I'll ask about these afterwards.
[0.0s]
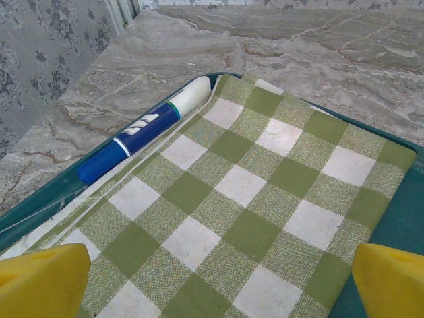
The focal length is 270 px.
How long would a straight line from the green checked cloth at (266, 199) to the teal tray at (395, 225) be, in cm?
~7.2 cm
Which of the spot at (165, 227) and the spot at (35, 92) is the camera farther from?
the spot at (35, 92)
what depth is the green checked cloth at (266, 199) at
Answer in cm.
~16.2 cm
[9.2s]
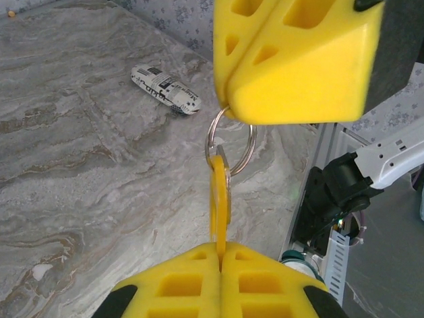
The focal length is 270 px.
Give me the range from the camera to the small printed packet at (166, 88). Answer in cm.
~53.7 cm
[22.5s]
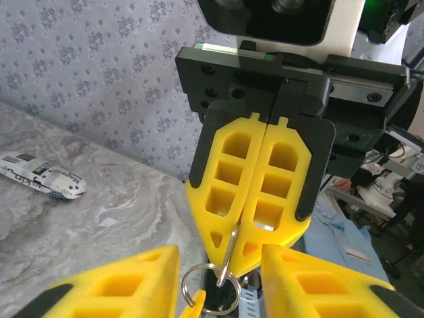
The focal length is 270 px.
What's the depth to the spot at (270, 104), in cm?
~11.0 cm
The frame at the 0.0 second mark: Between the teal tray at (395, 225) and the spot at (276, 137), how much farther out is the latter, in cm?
~4.6 cm
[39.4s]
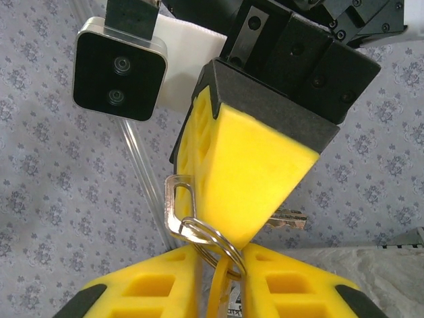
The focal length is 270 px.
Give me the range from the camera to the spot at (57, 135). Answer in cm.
~67.9 cm
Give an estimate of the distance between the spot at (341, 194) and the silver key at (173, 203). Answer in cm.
~69.0 cm
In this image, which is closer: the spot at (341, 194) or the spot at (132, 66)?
the spot at (132, 66)
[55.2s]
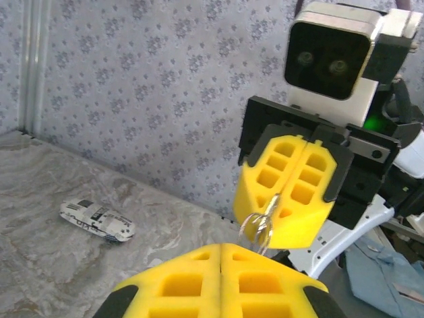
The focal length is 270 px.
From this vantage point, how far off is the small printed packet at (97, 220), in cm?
~54.3 cm
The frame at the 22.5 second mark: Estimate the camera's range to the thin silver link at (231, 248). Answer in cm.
~10.0 cm
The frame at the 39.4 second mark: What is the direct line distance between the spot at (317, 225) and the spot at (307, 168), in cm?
~72.1 cm
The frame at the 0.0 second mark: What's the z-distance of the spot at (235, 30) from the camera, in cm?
~33.2 cm
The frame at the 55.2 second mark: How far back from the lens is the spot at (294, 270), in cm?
~6.9 cm
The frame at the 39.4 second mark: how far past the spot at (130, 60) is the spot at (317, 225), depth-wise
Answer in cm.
~59.7 cm
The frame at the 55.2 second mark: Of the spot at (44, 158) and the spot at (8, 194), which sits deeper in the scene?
the spot at (44, 158)
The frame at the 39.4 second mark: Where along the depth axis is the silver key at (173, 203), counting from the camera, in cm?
~7.9 cm
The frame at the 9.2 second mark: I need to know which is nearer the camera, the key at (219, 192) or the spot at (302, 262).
the key at (219, 192)
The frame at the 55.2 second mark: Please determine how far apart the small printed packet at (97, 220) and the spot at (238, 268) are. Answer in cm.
~53.8 cm
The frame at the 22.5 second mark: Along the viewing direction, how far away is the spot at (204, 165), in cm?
~10.8 cm
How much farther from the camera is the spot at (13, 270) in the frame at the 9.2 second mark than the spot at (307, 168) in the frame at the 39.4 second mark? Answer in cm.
24.9 cm
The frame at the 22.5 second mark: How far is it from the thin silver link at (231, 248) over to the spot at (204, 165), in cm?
~3.4 cm
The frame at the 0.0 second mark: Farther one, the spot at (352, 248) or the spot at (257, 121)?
the spot at (257, 121)
